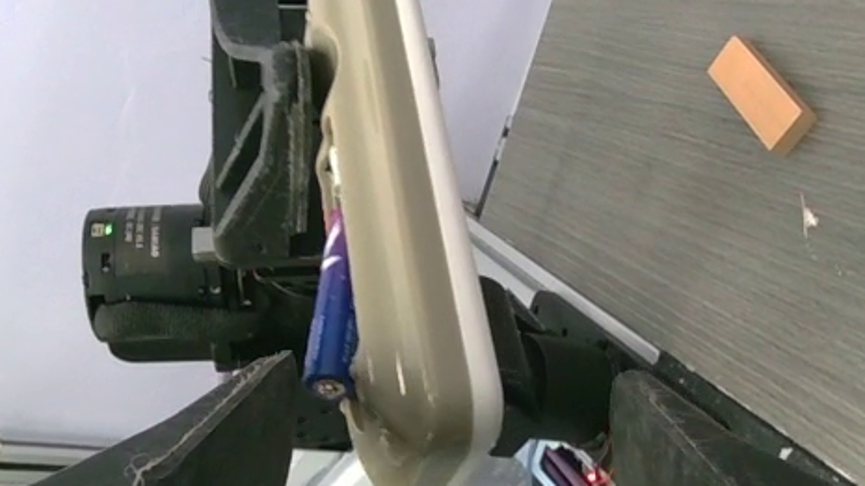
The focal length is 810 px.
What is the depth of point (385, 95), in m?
0.158
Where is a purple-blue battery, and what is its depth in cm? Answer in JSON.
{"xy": [332, 337], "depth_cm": 15.6}
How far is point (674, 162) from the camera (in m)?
0.490
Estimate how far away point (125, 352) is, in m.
0.337
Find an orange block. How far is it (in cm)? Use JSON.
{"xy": [765, 101], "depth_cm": 41.4}
